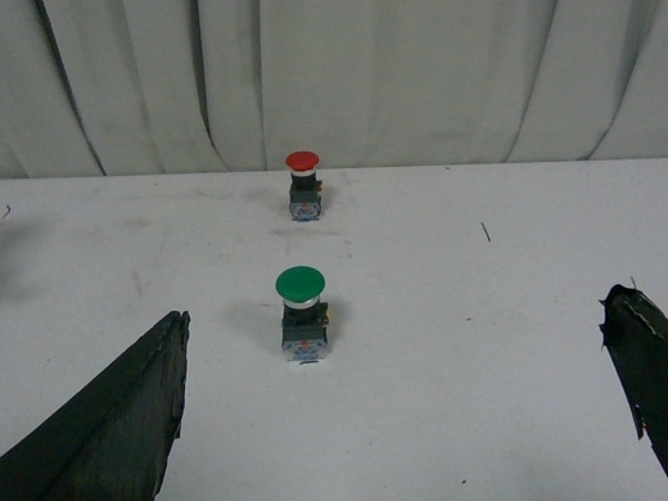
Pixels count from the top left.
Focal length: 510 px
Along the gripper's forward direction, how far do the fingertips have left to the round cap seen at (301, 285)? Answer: About 23.0 cm, forward only.
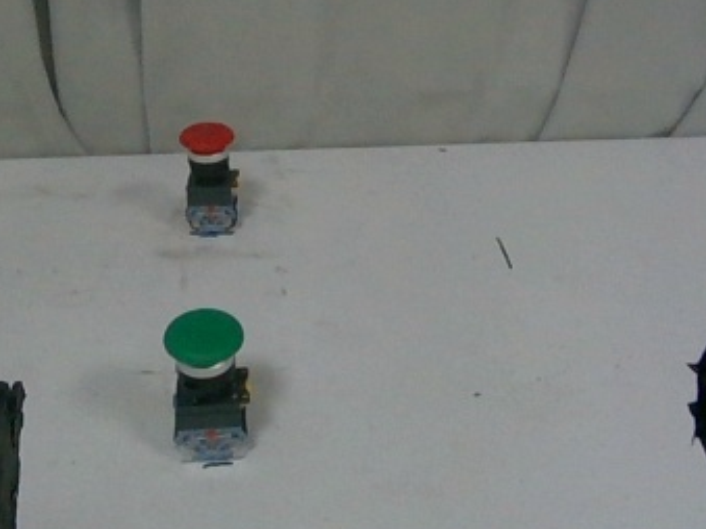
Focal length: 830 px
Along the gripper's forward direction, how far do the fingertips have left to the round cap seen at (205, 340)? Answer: About 23.0 cm, forward only.
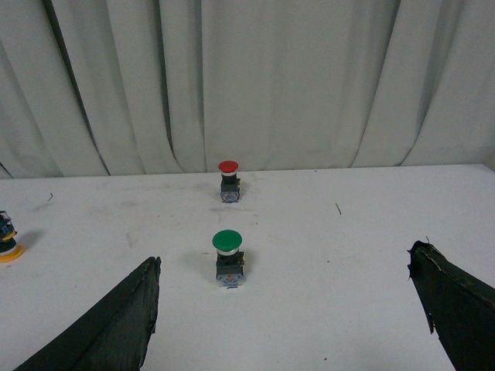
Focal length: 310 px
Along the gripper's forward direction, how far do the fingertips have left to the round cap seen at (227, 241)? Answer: About 23.1 cm, forward only.
